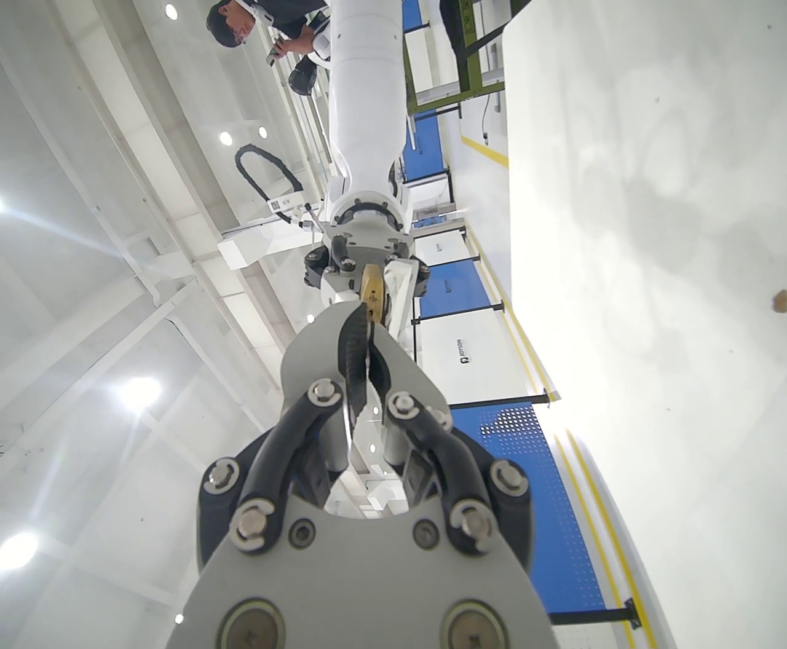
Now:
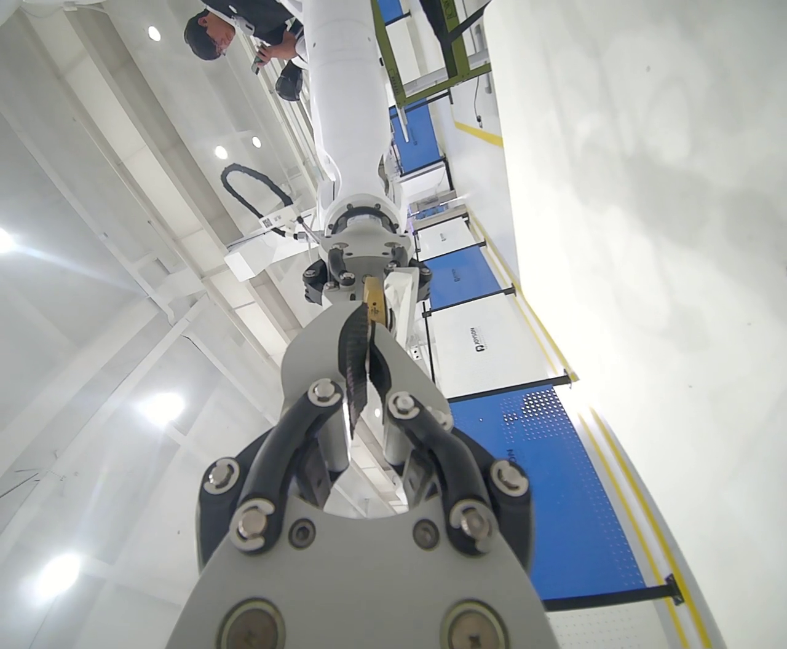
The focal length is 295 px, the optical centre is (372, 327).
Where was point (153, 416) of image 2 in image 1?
[128, 399]
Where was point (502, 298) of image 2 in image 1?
[490, 313]
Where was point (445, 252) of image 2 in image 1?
[439, 263]
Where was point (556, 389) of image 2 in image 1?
[534, 407]
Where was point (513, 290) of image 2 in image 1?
[501, 306]
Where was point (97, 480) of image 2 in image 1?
[63, 459]
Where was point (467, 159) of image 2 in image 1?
[470, 174]
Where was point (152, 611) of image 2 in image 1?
[108, 597]
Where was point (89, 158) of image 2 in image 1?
[90, 128]
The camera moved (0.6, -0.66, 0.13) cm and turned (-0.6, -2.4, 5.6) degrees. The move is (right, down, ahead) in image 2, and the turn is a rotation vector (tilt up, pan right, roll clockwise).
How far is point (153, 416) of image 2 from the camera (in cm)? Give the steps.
In image 1: (128, 399)
Lens distortion: too large to triangulate
Depth ≈ 263.0 cm
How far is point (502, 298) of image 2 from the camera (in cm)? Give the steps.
In image 1: (490, 313)
Lens distortion: small
With the camera's turn undone = (490, 313) rotated by (0.6, 2.4, -5.6) degrees = (503, 297)
Disparity in x = 503 − 502 = 1 px, too small to triangulate
Depth ≈ 346.8 cm
